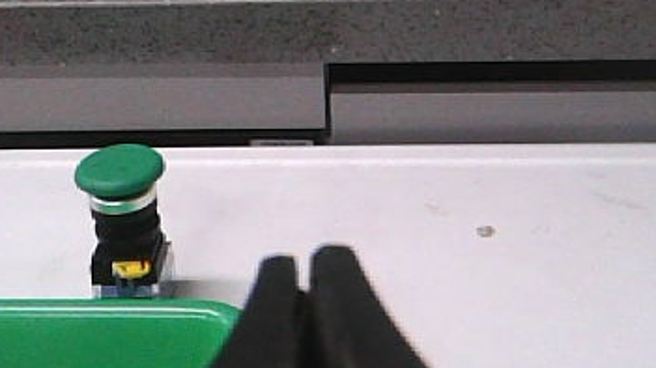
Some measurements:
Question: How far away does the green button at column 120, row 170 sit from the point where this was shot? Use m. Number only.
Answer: 0.392

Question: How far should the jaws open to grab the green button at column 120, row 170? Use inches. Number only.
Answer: 1.5

